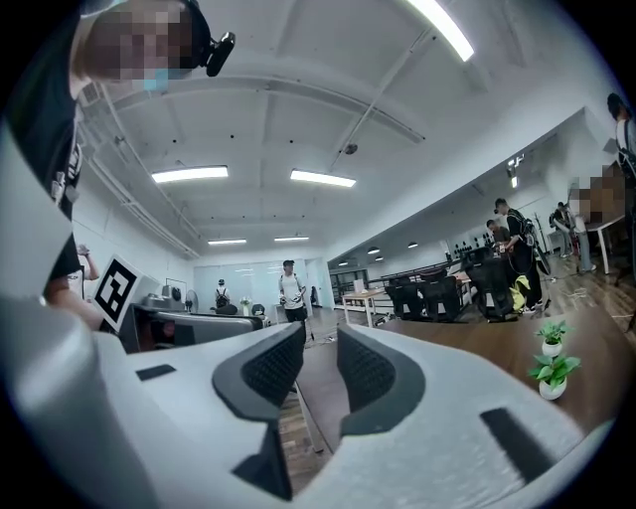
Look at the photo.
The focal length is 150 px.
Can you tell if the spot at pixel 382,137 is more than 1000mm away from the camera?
yes

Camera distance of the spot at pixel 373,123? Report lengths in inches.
Approximately 81.7in.

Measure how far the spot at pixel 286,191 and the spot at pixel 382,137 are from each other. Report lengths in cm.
Looks like 271.2cm.

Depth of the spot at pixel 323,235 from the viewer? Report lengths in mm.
Roughly 6768mm.

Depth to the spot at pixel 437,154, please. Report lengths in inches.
Approximately 80.4in.

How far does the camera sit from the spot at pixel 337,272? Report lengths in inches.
It's 234.4in away.

